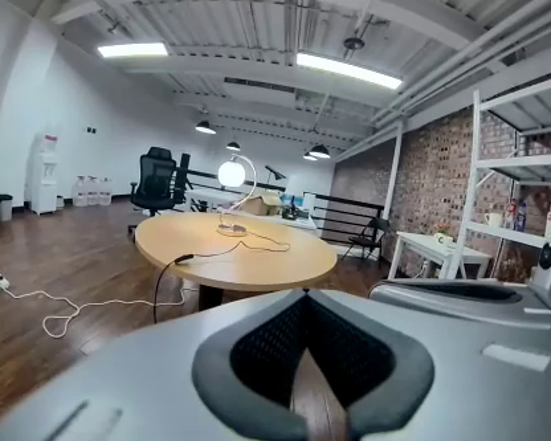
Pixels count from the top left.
Next: the lamp at pixel (229, 172) or the surface at (205, 94), which is closer to the camera? Answer in a sentence.
Between the lamp at pixel (229, 172) and the surface at (205, 94), the one more in the foreground is the lamp at pixel (229, 172).
Camera-to-surface at (331, 126) range? Round it. Answer in a sentence.
Seen from the camera, the surface at (331, 126) lies at a depth of 430 centimeters.
What is the true 3D distance from the lamp at pixel (229, 172) to the surface at (205, 94)? Round it. Answer in a sentence.
Measured point to point, the lamp at pixel (229, 172) and the surface at (205, 94) are 493 centimeters apart.
